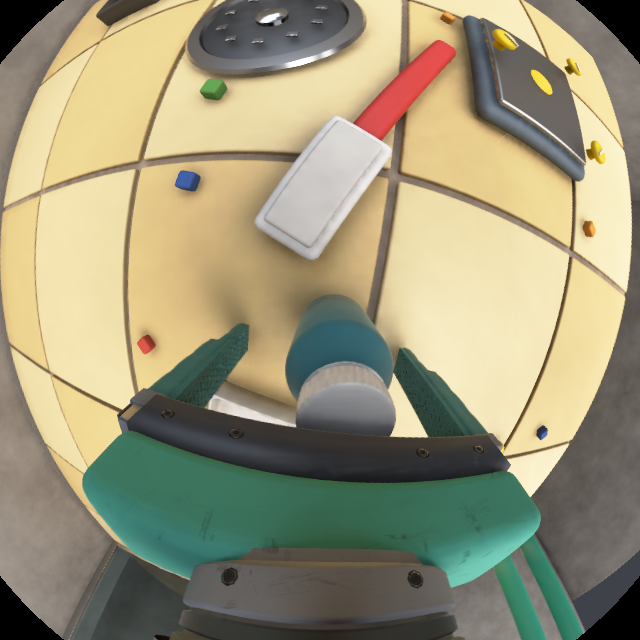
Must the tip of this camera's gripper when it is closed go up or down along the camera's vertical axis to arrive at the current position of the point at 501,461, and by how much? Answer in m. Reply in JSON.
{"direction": "down", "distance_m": 0.024}

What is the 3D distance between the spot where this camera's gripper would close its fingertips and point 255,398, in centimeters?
8.0

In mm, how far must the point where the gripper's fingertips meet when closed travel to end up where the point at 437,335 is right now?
107

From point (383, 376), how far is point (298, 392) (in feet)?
0.13

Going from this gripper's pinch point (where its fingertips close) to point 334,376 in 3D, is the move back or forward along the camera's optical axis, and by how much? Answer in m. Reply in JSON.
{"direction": "back", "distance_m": 0.120}

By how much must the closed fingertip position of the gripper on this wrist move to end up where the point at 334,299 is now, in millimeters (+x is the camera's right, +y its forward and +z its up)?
(7, -33, 40)

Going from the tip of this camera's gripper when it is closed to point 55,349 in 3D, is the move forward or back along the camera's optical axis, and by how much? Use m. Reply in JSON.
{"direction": "forward", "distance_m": 0.020}

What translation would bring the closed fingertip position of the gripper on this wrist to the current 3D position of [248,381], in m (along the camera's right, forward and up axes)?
(-0.071, 0.019, -0.034)

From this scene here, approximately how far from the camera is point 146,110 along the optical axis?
151 mm

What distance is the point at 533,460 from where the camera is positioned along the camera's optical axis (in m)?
0.27

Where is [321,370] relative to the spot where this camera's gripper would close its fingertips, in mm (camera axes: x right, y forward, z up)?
(-2, -111, 5)

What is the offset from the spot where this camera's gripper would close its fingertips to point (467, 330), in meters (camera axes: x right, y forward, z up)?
(0.140, 0.003, 0.015)

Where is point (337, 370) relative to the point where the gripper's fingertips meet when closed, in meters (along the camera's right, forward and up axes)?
(0.004, -0.117, 0.006)

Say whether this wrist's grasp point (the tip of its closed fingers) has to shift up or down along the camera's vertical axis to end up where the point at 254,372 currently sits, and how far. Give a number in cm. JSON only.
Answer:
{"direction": "down", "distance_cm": 2.4}

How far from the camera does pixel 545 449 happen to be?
0.881 feet

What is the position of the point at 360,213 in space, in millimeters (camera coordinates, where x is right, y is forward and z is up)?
(33, 186, 86)

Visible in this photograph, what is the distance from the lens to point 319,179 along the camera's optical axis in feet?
0.49

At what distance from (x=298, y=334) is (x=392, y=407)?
6.4cm

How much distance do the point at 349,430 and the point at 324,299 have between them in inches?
4.34

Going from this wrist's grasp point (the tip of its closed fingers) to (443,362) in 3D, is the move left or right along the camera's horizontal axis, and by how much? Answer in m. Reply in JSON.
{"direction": "right", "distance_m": 0.118}
